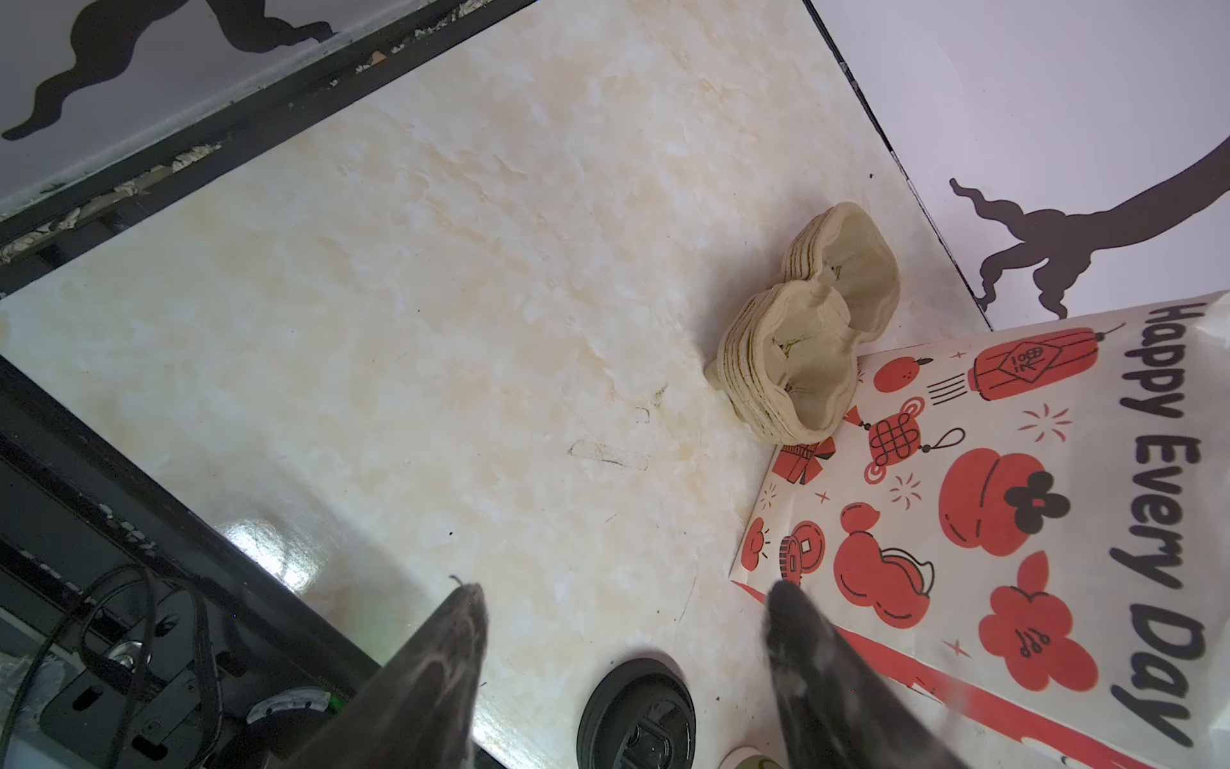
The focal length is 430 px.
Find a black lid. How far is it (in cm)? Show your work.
Pixel: (638, 719)
Edge pixels: (583, 713), (694, 713)
Size in pixels = 694 - 583 = 111 px
True size: about 8.1 cm
Depth = focal length * true size / size in pixels = 430 * 8.1 / 111 = 31.4 cm
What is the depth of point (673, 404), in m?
0.367
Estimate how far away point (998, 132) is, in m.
0.508
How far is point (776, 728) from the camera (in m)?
0.378
